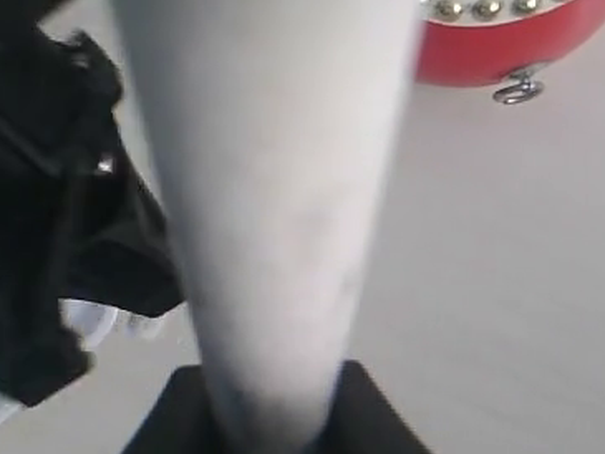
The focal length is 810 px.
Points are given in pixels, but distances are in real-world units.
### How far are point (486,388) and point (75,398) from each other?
196 mm.

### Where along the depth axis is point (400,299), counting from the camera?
385 mm.

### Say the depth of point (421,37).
313 mm.

